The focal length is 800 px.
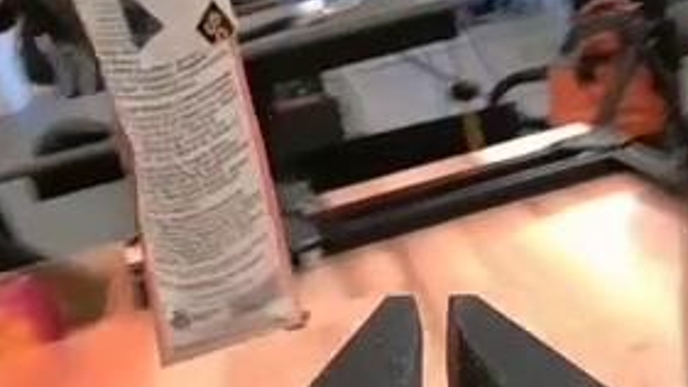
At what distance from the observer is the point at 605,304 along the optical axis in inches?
21.41

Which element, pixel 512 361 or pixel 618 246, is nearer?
pixel 512 361

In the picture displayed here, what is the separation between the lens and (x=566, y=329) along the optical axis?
52.8 cm

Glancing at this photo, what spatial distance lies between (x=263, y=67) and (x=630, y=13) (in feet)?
7.713

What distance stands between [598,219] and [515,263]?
0.323ft

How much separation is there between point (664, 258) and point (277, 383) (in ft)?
0.979

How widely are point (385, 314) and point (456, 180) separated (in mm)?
708

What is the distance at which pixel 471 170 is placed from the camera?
82.2cm

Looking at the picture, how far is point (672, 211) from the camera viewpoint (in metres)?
0.657

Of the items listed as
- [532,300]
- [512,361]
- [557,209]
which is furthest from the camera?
[557,209]

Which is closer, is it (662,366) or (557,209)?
(662,366)

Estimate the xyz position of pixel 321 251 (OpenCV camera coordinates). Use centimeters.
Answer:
(-2.0, 5.3, 73.3)

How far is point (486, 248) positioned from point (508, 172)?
0.522 ft

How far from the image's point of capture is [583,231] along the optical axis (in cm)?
66.0

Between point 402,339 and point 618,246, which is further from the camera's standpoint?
point 618,246

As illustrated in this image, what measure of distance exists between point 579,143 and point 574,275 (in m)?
0.263

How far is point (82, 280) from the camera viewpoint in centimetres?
68.3

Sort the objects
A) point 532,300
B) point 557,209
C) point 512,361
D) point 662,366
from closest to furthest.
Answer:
1. point 512,361
2. point 662,366
3. point 532,300
4. point 557,209

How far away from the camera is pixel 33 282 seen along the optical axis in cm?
62.1

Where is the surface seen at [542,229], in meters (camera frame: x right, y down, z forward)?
(0.171, 0.031, 0.685)

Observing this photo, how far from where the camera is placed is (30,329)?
59.2 centimetres

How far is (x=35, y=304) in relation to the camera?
605 mm

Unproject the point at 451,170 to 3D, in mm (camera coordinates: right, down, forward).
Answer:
(117, -25, 860)
